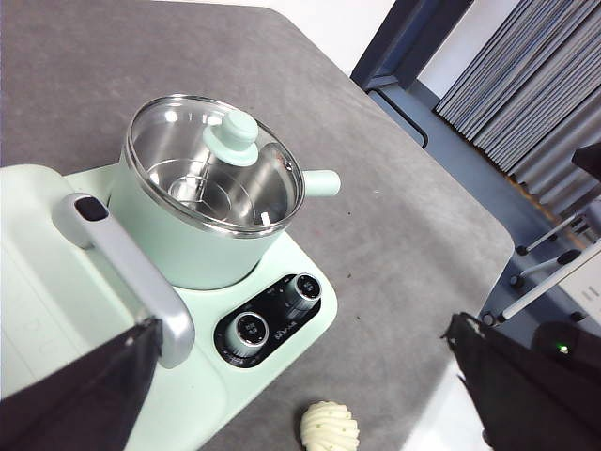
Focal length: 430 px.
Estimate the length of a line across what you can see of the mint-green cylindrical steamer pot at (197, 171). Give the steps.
Actual span ≈ 15.8 cm
Opposite edges: (142, 107), (269, 245)
Span in pixels = √((269 - 142)² + (245 - 107)²) = 188 px
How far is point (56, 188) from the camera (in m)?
0.34
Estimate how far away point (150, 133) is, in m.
0.37
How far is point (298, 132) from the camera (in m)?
0.75
